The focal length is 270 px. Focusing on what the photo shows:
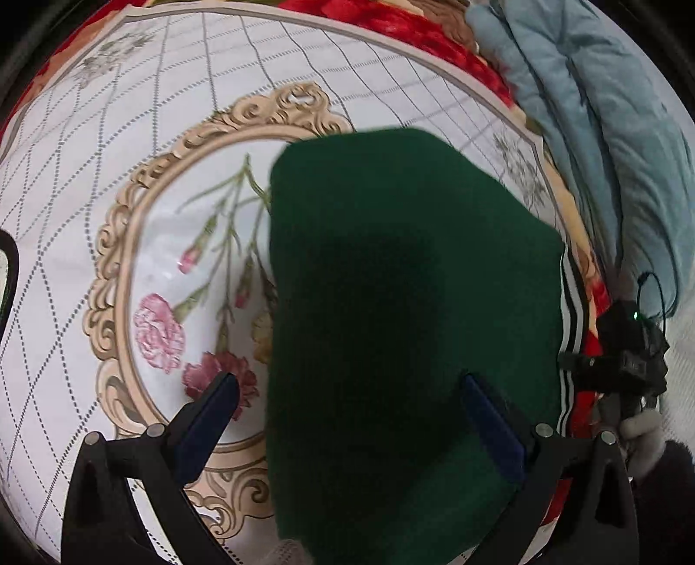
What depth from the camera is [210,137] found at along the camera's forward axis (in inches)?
5.78

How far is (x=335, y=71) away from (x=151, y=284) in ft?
0.857

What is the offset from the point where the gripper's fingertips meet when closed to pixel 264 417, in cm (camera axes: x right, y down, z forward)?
(-4.8, 3.5, 0.4)

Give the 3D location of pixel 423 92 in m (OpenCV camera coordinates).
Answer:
(0.090, -0.245, 0.242)

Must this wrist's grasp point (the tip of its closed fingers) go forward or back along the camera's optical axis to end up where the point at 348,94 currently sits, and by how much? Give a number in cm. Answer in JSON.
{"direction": "forward", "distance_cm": 6.8}

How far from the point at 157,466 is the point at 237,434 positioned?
0.093 m

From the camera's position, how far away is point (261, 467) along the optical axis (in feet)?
0.416

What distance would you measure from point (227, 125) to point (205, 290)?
126 mm

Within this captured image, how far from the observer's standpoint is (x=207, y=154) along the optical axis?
0.474 feet

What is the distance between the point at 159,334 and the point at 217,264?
0.054m

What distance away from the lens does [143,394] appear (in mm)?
108

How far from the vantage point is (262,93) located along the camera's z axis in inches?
6.61

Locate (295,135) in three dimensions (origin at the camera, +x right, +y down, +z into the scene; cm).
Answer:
(-4.1, -12.1, 17.1)

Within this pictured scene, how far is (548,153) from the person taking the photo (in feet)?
1.113

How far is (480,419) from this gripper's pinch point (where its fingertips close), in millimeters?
70

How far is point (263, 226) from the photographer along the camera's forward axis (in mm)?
152

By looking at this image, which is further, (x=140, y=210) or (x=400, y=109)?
(x=400, y=109)

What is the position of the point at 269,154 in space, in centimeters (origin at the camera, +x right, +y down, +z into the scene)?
(-5.6, -9.8, 16.1)

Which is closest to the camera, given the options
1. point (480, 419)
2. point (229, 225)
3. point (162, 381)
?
point (480, 419)

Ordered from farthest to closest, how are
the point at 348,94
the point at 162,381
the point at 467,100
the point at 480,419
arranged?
the point at 467,100
the point at 348,94
the point at 162,381
the point at 480,419

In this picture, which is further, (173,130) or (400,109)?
(400,109)

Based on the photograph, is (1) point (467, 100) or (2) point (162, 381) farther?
(1) point (467, 100)

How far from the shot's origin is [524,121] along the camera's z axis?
1.048ft

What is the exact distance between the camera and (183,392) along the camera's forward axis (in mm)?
119

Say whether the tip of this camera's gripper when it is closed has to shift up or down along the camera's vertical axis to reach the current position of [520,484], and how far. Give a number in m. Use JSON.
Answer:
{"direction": "down", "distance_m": 0.019}

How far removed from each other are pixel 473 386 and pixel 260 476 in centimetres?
13.0

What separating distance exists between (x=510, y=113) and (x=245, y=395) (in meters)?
0.522
